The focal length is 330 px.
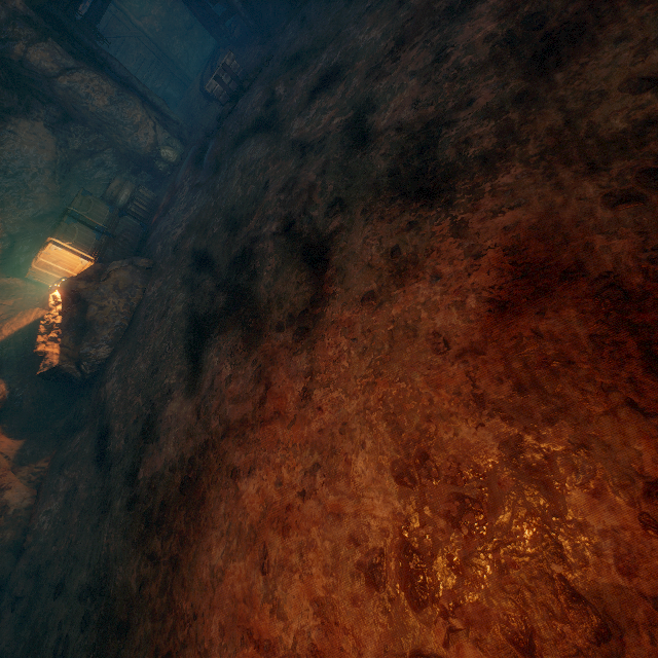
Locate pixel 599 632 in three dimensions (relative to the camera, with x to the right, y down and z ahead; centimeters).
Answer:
(115, 129, 140)

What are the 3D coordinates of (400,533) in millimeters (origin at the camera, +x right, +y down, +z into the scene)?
(444, 1267, 2043)

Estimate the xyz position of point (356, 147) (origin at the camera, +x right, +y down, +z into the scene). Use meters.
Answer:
(0.36, -2.39, 4.33)

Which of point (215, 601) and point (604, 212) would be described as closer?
point (604, 212)

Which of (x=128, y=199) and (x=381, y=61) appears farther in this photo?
(x=128, y=199)

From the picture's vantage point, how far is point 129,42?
1617cm

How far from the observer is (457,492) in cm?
195

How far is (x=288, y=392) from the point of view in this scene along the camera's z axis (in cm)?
323

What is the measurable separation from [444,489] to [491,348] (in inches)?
37.0

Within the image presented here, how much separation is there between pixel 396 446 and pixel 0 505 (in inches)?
300

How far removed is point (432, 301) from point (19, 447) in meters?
8.91

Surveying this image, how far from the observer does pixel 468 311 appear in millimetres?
2324

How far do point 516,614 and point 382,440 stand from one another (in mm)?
1105

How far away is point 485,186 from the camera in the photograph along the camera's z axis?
2686 mm

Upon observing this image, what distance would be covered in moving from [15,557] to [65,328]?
174 inches

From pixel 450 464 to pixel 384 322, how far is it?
3.96 feet

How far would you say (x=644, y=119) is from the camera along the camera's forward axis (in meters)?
2.08

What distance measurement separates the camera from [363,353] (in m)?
2.81

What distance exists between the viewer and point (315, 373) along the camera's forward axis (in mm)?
3100

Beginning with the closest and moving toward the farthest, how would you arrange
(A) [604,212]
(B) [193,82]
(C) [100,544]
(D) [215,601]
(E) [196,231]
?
(A) [604,212] → (D) [215,601] → (C) [100,544] → (E) [196,231] → (B) [193,82]

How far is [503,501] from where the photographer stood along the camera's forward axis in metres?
1.79

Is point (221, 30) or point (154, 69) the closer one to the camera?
point (221, 30)

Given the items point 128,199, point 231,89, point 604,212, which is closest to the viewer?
point 604,212
